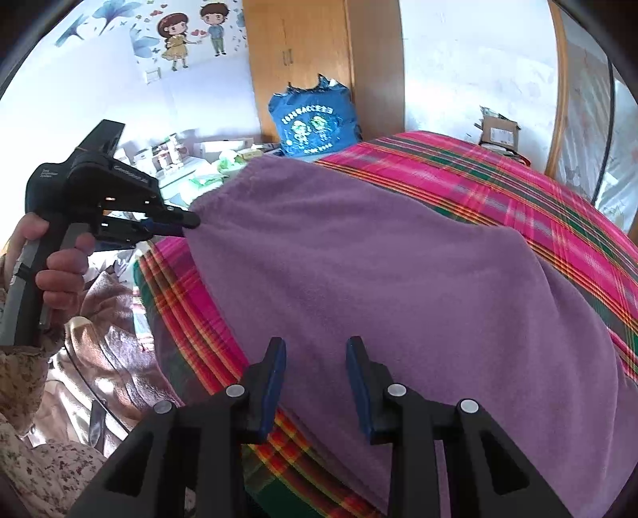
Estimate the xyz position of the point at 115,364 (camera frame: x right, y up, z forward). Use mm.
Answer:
(-478, -201, 409)

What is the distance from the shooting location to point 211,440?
5.3 cm

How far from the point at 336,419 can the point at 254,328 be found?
7.6cm

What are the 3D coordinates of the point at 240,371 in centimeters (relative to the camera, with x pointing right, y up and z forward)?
(-4.7, -5.6, 13.8)

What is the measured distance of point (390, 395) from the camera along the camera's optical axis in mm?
73

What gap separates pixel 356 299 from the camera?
15.3cm

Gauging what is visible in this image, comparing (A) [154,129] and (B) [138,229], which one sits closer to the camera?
(B) [138,229]

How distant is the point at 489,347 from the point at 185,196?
0.723 meters

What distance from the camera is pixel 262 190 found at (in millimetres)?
245

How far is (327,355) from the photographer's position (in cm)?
13.0

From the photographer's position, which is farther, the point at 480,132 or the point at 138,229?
the point at 480,132

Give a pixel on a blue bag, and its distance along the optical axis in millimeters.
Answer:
(314,122), 685 millimeters

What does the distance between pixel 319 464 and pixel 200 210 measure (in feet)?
0.826

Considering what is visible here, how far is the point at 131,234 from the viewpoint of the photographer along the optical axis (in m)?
0.198

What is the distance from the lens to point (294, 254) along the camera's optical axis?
7.30 inches

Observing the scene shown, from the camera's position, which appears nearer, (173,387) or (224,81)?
(173,387)

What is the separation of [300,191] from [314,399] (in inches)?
7.81

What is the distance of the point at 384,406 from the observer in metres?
0.071
